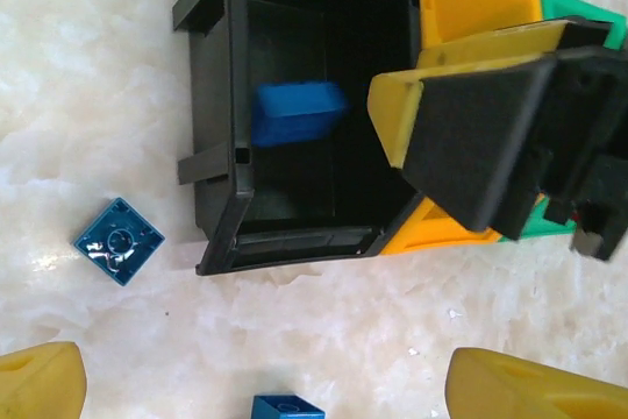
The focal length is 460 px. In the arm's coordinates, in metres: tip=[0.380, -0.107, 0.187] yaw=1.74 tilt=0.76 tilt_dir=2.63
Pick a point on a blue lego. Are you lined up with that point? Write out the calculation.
Blue lego: pixel (121, 239)
Going straight down, the gripper lands at: (101, 297)
Offset right in the image ~ 0.006 m
Offset up in the image ~ 0.030 m
Image right, in the arm's axes = (cos(yaw), sin(yaw)) = (cos(1.74), sin(1.74)) = (-0.168, 0.986)
Image up, in the arm's axes = (-sin(yaw), cos(yaw)) = (-0.986, -0.168)
Move = offset right * image right + offset up * image up = 0.006 * (-0.168, 0.986) + 0.030 * (-0.986, -0.168) = (-0.031, 0.001) m
Goal = tip + move = (0.380, -0.107) + (-0.031, 0.001) = (0.349, -0.106) m
Distance to move = sqrt((-0.031)**2 + 0.001**2) = 0.031 m
Lined up (within 0.02 m)? 0.031 >= 0.02, so no
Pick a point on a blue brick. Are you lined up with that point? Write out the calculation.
Blue brick: pixel (291, 113)
Going straight down, the gripper lands at: (101, 297)
Offset right in the image ~ 0.084 m
Offset up in the image ~ 0.097 m
Image right, in the arm's axes = (cos(yaw), sin(yaw)) = (cos(1.74), sin(1.74)) = (-0.168, 0.986)
Image up, in the arm's axes = (-sin(yaw), cos(yaw)) = (-0.986, -0.168)
Move = offset right * image right + offset up * image up = 0.084 * (-0.168, 0.986) + 0.097 * (-0.986, -0.168) = (-0.110, 0.067) m
Goal = tip + move = (0.380, -0.107) + (-0.110, 0.067) = (0.270, -0.040) m
Distance to move = sqrt((-0.110)**2 + 0.067**2) = 0.129 m
Lined up (within 0.02 m)? 0.129 >= 0.02, so no
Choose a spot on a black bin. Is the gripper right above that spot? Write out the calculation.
Black bin: pixel (294, 0)
Going straight down, the gripper lands at: (101, 297)
Offset right in the image ~ 0.110 m
Offset up in the image ~ 0.186 m
Image right, in the arm's axes = (cos(yaw), sin(yaw)) = (cos(1.74), sin(1.74)) = (-0.168, 0.986)
Image up, in the arm's axes = (-sin(yaw), cos(yaw)) = (-0.986, -0.168)
Move = offset right * image right + offset up * image up = 0.110 * (-0.168, 0.986) + 0.186 * (-0.986, -0.168) = (-0.202, 0.077) m
Goal = tip + move = (0.380, -0.107) + (-0.202, 0.077) = (0.178, -0.030) m
Distance to move = sqrt((-0.202)**2 + 0.077**2) = 0.216 m
Lined up (within 0.02 m)? 0.216 >= 0.02, so no
